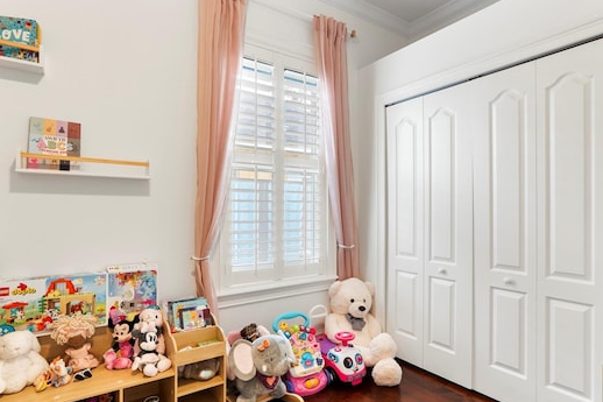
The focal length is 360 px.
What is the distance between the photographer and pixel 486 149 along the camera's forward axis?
88.3 inches

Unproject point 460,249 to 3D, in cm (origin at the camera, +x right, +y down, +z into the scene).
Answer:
(109, 34, 238)

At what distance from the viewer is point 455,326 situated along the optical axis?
2.39 meters

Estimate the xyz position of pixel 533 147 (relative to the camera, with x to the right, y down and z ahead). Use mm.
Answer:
(1348, -309, 2005)

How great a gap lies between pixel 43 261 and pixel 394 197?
7.72 feet

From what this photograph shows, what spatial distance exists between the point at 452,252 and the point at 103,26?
2599 millimetres

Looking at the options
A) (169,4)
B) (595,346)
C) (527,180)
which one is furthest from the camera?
(169,4)

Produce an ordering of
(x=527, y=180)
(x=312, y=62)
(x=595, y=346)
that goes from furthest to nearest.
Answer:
(x=312, y=62) > (x=527, y=180) > (x=595, y=346)

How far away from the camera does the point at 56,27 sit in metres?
2.07

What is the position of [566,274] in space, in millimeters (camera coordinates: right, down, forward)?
(1451, 402, 1854)

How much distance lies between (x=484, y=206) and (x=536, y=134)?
0.52 meters

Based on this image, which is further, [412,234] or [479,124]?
[412,234]

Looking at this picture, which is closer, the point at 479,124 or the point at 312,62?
the point at 479,124

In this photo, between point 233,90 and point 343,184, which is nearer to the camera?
point 233,90

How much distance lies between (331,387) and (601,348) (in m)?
1.60

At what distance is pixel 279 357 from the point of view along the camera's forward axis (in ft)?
6.93

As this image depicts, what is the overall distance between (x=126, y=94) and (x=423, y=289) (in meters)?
2.39

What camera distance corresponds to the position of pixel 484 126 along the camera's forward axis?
2253mm

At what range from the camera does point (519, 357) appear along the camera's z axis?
203 centimetres

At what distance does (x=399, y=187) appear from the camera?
2.86 meters

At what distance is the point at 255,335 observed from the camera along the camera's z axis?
227cm

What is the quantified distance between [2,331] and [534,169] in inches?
114

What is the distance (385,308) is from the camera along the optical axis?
2.94m
